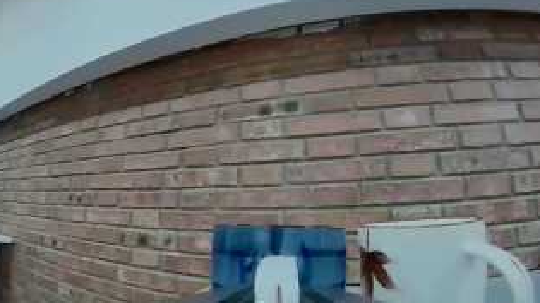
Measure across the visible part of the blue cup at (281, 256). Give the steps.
Physical span: about 7.5 cm
Opposite edges: (211, 256), (345, 256)
Span in pixels = 345 - 211 = 134 px
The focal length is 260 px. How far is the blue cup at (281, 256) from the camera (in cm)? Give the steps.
Depth = focal length * physical span / span in pixels = 260 * 7.5 / 134 = 14.6 cm
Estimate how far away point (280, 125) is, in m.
0.644
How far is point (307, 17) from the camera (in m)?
0.612
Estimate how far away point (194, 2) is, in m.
0.642
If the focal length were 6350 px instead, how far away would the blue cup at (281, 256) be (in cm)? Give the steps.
Depth = focal length * physical span / span in pixels = 6350 * 7.5 / 134 = 355.4 cm
